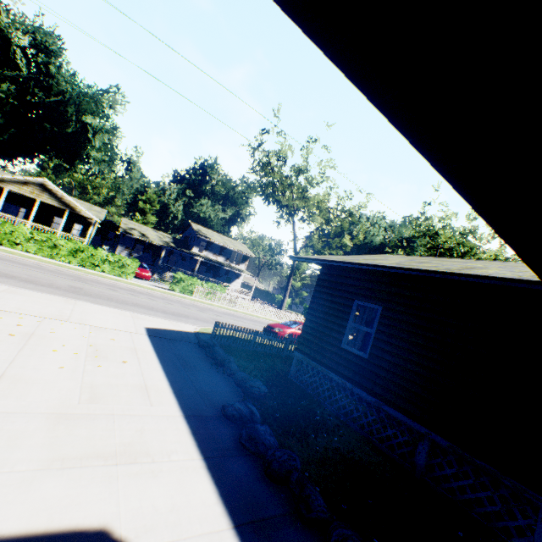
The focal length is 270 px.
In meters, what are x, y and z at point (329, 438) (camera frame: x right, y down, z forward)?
(1.42, 4.09, 6.62)

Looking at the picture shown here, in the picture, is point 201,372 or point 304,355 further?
point 304,355

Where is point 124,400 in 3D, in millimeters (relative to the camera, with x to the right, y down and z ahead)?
(-2916, 2563, 5379)

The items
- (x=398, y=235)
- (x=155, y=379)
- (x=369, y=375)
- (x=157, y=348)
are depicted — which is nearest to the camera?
(x=155, y=379)

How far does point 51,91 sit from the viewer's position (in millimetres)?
48688

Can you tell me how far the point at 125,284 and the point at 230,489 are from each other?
1965 cm

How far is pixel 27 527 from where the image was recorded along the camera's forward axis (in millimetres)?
2668

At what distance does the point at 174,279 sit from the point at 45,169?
272ft

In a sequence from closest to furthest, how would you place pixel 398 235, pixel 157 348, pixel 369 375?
pixel 369 375, pixel 157 348, pixel 398 235

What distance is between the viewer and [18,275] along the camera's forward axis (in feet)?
41.2

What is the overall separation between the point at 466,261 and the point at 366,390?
6.38 metres

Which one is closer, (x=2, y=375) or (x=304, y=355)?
(x=2, y=375)

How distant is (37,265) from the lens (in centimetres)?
1691

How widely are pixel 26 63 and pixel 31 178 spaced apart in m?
37.2

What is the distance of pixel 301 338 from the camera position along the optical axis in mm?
10398

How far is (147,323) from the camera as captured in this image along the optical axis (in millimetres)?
11359

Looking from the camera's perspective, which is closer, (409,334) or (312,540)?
(312,540)

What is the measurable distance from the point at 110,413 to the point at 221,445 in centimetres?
206

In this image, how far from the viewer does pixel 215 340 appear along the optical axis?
11.6m

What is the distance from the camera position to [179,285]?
26172mm

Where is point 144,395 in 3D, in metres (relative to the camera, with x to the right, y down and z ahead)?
(-2.72, 2.66, 5.81)

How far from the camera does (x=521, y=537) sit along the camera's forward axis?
199 inches

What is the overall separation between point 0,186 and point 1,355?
31864 millimetres
